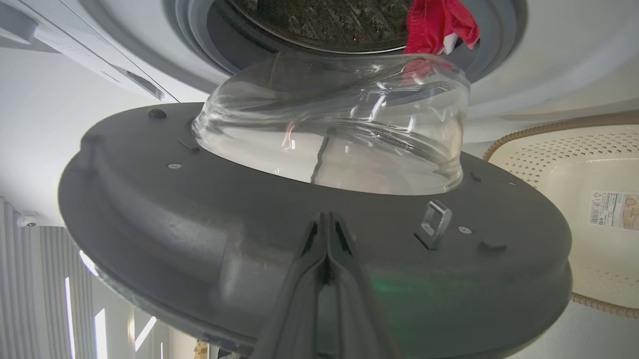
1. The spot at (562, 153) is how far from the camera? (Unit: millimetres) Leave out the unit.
363
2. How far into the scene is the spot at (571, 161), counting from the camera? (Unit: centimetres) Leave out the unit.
36.7
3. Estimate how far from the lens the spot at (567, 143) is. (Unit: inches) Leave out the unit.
13.8
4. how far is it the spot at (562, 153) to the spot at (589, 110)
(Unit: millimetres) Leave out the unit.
96
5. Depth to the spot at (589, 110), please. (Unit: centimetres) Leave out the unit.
28.6
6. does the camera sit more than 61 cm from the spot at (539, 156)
No
